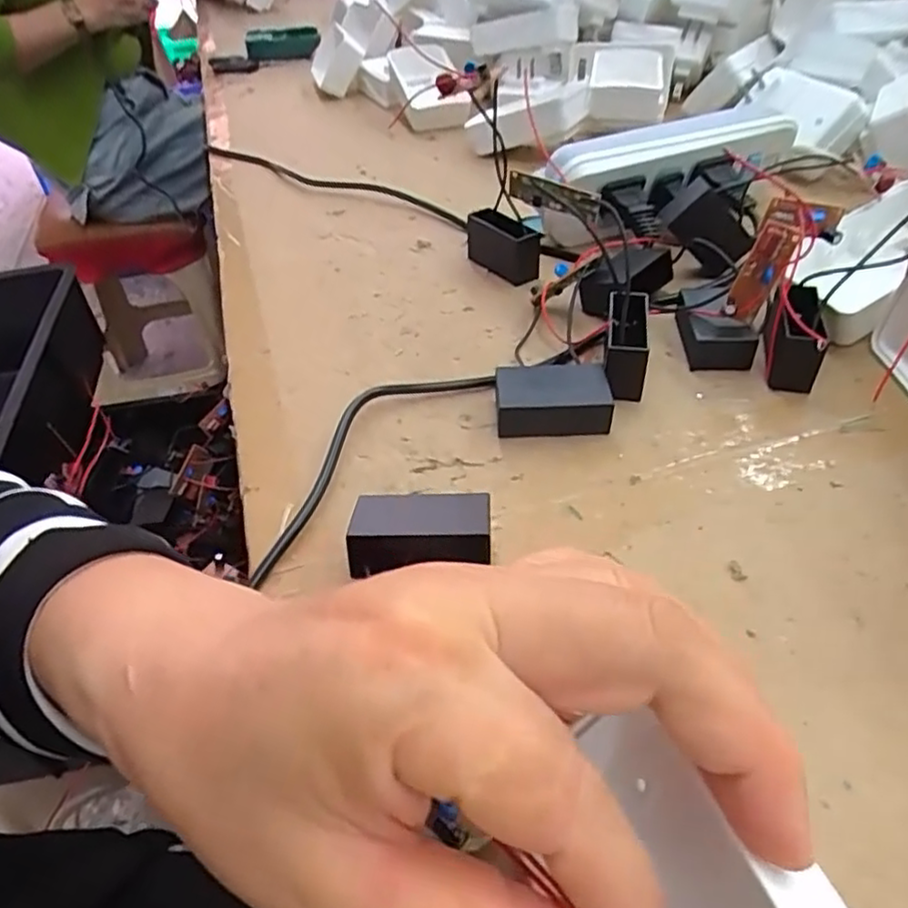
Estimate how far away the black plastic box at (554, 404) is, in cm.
29.1
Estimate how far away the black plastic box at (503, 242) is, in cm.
39.1
